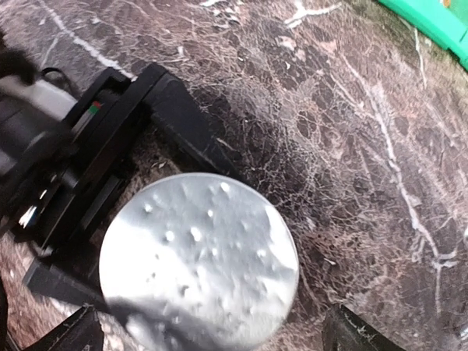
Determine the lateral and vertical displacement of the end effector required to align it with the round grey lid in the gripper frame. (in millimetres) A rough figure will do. Move 5 mm to the left and 18 mm up.
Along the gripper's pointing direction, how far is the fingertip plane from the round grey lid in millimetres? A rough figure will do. 16 mm more.
